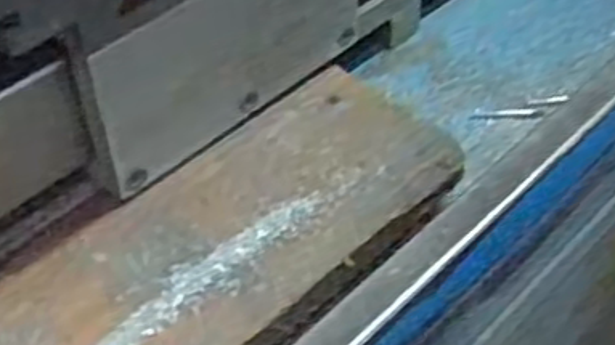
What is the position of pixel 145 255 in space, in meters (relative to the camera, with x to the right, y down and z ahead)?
(-0.079, 0.041, 0.495)

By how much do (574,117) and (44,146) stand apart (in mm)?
287

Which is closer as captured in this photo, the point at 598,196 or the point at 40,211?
the point at 40,211

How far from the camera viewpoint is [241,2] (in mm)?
503

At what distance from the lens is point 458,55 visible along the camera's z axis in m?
0.668

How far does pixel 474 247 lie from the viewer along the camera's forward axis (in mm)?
507

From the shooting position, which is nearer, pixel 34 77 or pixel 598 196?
pixel 34 77

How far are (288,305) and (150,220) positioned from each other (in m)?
0.089

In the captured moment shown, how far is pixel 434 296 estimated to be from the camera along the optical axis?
0.503m

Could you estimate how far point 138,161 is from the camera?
510 millimetres

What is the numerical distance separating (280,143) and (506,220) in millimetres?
132

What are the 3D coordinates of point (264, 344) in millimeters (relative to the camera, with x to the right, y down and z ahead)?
(-20, 82, 475)

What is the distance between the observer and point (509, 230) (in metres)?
0.537

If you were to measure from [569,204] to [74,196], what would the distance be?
29.1 cm

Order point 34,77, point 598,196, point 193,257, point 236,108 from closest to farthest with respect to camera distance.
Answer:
point 34,77, point 193,257, point 236,108, point 598,196

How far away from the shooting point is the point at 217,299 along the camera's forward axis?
478mm

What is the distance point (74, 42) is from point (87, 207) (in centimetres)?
10.7

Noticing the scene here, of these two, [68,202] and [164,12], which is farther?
[68,202]

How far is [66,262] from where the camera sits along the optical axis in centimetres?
49.2

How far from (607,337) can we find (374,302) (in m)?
0.487

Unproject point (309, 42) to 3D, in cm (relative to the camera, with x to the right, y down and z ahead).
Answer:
(0.1, -7.4, 56.2)

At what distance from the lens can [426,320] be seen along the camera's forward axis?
0.506 m

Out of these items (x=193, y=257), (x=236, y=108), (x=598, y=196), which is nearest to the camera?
(x=193, y=257)
